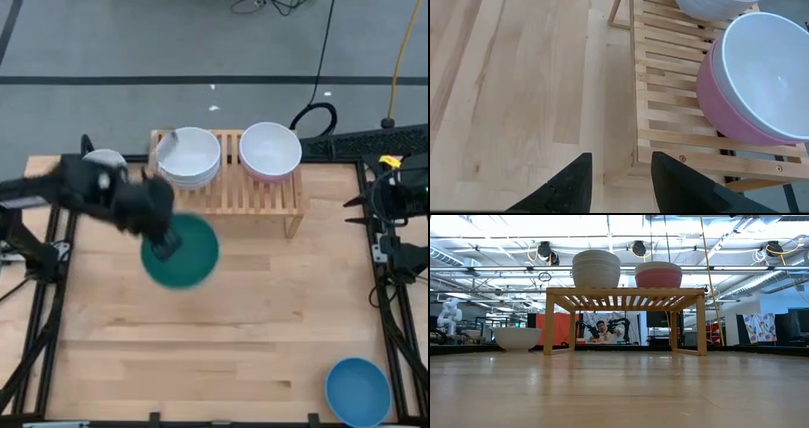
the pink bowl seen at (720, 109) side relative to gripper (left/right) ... right
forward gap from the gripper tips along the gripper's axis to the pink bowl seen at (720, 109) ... 14.9 centimetres
